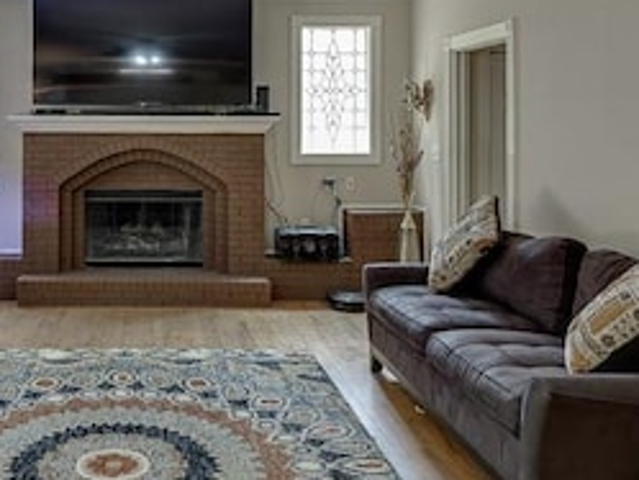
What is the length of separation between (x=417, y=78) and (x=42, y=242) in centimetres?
360

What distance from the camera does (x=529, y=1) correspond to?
490 cm

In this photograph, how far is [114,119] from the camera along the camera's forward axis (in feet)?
19.9

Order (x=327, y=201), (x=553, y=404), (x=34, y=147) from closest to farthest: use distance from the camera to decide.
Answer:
(x=553, y=404) < (x=34, y=147) < (x=327, y=201)

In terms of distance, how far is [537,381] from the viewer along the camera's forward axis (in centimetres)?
299

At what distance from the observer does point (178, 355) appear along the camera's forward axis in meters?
4.76

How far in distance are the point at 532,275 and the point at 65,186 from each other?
376cm

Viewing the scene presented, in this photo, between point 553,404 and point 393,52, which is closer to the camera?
point 553,404

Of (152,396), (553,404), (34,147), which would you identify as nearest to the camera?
(553,404)

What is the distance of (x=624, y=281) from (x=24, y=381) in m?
2.97

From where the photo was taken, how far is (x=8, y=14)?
5.99 m

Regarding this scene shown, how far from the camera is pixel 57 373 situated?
4270 millimetres

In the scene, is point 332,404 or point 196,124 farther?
point 196,124

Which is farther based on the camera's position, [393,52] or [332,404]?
[393,52]

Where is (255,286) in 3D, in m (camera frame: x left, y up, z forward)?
(0.56, -0.37, 6.28)

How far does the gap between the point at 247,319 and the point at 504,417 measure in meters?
2.97

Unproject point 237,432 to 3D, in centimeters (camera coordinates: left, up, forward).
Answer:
(42, -90, 372)

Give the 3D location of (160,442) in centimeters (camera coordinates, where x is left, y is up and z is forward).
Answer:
(74, -92, 349)

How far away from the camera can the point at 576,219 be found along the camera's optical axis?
4618mm

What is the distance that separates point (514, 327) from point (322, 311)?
2388mm

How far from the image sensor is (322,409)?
4.13m

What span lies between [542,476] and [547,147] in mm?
2358

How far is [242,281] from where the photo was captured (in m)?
6.29
